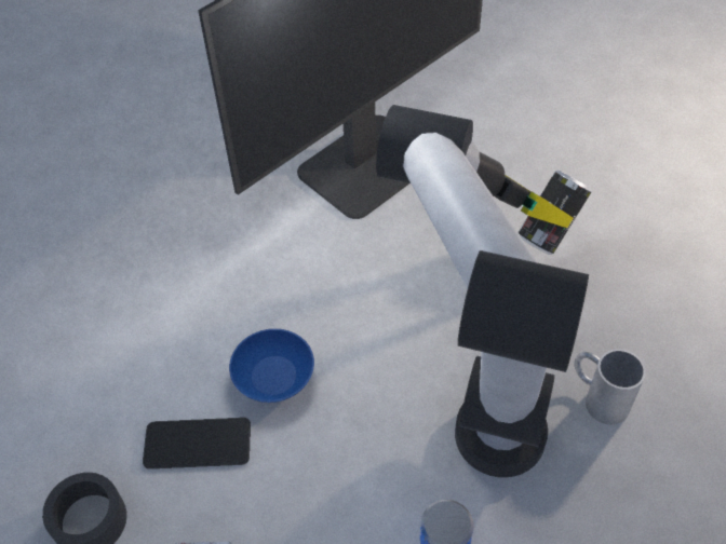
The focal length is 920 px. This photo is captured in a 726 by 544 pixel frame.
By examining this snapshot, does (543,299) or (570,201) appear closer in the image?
(543,299)

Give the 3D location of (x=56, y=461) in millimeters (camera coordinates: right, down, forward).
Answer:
(-447, 277, 1347)

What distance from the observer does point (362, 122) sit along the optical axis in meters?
1.598

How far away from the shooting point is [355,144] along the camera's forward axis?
1.624m

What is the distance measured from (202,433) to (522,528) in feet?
1.569

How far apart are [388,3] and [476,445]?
0.687m

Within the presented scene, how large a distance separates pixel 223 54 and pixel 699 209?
87.3cm

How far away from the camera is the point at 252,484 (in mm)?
1318

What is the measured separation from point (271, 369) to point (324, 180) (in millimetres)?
394

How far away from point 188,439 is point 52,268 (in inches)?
16.71

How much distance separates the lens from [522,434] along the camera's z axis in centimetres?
122.7

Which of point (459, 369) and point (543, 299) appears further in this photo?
point (459, 369)

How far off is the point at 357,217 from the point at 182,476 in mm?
539

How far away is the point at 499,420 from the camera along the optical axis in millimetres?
1219

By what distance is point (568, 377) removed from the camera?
1.411 m

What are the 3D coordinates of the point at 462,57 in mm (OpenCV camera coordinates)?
(201, -432, 1859)

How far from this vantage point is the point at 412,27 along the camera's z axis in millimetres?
1520

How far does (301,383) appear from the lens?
1.396 meters

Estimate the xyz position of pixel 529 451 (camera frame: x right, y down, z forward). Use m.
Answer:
(0.235, 0.253, 1.300)

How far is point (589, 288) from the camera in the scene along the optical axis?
4.953 feet
